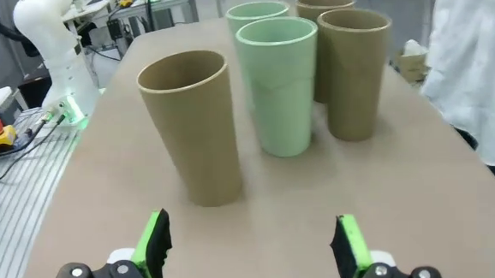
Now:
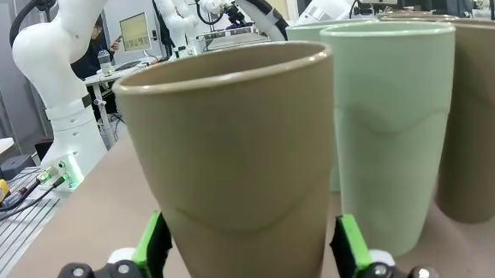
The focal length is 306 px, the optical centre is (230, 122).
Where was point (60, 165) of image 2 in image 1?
[60, 105]
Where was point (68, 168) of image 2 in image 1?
[67, 106]
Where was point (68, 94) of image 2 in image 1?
[63, 46]
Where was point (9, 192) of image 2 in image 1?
[16, 135]
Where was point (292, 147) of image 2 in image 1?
[208, 108]
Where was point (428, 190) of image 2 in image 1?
[306, 119]
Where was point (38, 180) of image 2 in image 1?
[43, 121]
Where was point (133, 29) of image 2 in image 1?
out of view
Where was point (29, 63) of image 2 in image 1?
[29, 26]
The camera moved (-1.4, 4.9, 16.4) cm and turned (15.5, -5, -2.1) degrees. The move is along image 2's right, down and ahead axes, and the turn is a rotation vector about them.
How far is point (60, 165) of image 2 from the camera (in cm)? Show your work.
Match in image 1: (60, 105)
Lens distortion: too large to triangulate
Estimated depth: about 65.1 cm
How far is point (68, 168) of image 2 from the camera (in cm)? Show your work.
Match in image 1: (67, 106)
Lens distortion: too large to triangulate
Estimated depth: about 64.4 cm
